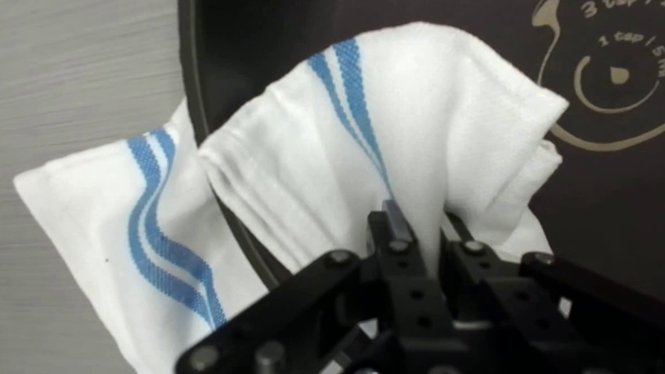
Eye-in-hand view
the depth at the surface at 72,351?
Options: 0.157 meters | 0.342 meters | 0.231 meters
0.342 meters
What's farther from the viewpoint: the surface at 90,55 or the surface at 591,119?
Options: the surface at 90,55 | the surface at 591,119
the surface at 90,55
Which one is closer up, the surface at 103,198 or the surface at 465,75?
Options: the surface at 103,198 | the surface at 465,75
the surface at 465,75
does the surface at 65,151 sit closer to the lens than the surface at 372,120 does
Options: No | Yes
No
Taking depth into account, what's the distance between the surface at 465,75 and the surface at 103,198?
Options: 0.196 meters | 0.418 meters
0.196 meters
